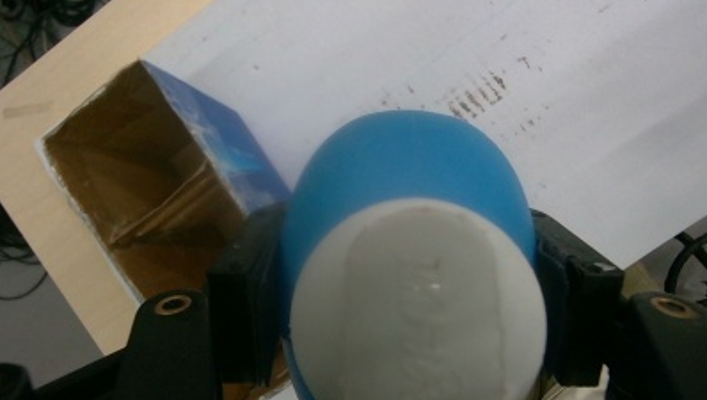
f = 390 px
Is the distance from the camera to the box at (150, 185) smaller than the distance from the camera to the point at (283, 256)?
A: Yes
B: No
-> B
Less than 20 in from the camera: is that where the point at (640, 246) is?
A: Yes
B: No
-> A
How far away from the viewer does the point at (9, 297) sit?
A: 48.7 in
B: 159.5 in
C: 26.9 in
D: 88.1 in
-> A
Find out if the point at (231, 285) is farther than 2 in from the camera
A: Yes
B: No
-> A
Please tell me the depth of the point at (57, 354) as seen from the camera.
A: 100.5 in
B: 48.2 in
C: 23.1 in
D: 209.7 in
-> B
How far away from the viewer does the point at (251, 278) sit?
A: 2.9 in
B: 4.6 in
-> A
